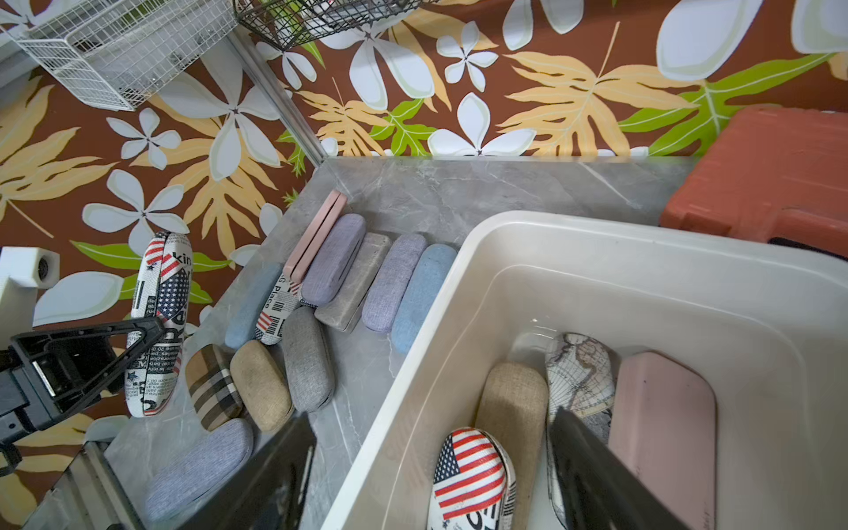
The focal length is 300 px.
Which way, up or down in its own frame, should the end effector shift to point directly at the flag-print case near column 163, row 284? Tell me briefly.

Go down.

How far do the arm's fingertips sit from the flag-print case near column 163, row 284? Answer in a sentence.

The distance separating the flag-print case near column 163, row 284 from the fingertips is 29.7 cm.

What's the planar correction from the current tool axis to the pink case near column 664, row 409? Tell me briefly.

You'd move 19.8 cm to the right and 12.1 cm down.

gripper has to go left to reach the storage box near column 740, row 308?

no

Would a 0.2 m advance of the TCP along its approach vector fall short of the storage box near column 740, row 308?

no

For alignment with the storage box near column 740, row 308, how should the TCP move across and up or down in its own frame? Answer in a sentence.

Move the gripper 20.6 cm to the right and 2.2 cm down.

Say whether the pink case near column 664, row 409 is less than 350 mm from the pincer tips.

yes

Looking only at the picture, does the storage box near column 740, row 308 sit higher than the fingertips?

Yes.

